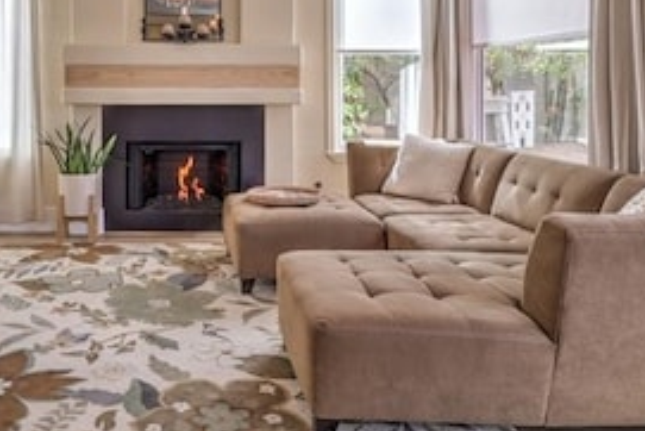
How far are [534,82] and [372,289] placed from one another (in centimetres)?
277

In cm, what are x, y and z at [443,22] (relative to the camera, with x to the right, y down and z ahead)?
(92, -151, 525)

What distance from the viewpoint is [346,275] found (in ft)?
8.57

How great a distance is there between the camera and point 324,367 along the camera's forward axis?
2197 mm

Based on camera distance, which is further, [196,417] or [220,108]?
[220,108]

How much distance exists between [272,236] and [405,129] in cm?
243

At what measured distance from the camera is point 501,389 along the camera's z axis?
2.30 m

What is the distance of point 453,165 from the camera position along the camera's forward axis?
442 centimetres

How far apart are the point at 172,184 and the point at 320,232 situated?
2.07m

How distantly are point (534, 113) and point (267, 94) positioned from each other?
6.11 ft

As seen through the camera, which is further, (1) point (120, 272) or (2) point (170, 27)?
(2) point (170, 27)

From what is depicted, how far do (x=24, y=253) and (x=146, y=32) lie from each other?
196cm

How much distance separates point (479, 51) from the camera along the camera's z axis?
528 cm

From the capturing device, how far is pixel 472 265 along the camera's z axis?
2924 mm

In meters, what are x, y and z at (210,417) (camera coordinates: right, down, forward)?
(-0.40, 0.68, 2.37)

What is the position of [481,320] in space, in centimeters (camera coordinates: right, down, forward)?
(46, 30, 227)

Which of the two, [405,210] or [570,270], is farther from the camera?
[405,210]

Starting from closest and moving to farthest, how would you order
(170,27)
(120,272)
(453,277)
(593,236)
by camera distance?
(593,236)
(453,277)
(120,272)
(170,27)

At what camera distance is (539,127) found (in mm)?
4733

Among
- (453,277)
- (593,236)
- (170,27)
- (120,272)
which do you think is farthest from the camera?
(170,27)

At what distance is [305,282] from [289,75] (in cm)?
298

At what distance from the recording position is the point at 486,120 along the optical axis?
5.37 meters

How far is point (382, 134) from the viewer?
5.68 meters
